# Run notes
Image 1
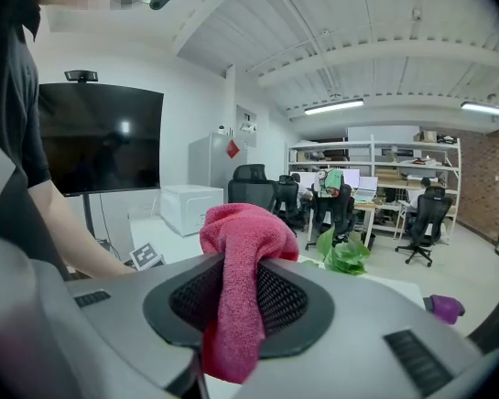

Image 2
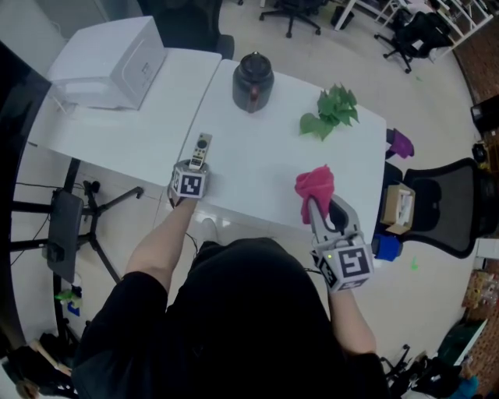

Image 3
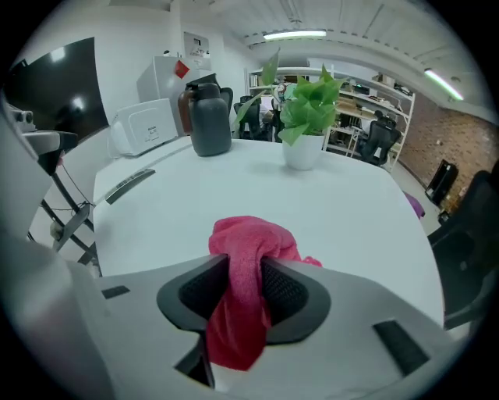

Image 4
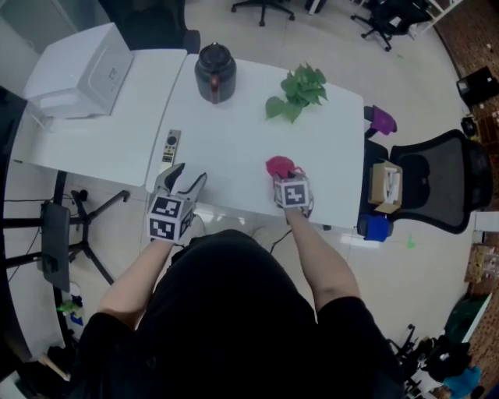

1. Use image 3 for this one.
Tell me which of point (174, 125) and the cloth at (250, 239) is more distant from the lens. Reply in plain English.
Point (174, 125).
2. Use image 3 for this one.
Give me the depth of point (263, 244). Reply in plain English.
Roughly 0.10 m from the viewpoint.
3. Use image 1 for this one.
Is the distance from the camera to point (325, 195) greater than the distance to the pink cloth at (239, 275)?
Yep
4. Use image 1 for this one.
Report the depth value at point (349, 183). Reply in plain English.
2.30 m.
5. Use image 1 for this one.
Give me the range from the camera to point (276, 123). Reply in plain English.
Around 2.93 m.
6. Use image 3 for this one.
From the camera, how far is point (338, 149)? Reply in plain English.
Maybe 2.36 m.
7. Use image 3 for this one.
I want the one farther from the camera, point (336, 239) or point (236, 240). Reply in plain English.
It's point (336, 239).
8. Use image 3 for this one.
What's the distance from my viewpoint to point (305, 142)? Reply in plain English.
That's 0.21 m.
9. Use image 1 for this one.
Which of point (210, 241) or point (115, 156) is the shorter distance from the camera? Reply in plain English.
Closer: point (210, 241)
